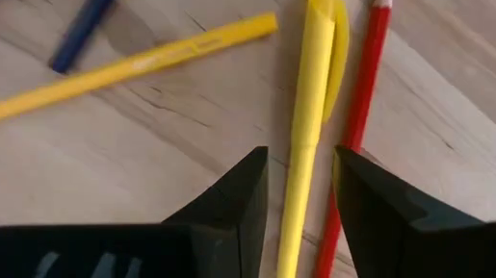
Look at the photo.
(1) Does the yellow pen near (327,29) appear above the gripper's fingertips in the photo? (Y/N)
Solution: Y.
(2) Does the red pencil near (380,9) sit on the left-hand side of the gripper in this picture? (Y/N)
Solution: N
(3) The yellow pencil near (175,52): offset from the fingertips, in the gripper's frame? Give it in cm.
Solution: Using the gripper's own axes, the move from the fingertips to the yellow pencil near (175,52) is 4.9 cm left, 3.3 cm up and 2.4 cm forward.
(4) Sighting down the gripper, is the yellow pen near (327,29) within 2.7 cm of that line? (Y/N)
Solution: N
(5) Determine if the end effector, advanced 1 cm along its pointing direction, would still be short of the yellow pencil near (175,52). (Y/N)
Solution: Y
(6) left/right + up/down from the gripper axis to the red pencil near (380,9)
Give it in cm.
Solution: In the tool frame, pointing the fingers straight at the red pencil near (380,9) calls for a shift of 3.0 cm right and 4.8 cm up.
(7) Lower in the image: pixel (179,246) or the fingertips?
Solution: Pixel (179,246) is lower in the image.
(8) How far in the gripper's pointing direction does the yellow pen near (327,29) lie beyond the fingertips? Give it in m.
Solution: Roughly 0.020 m.
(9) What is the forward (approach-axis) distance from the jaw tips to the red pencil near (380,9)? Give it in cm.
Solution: Around 2.7 cm to go.
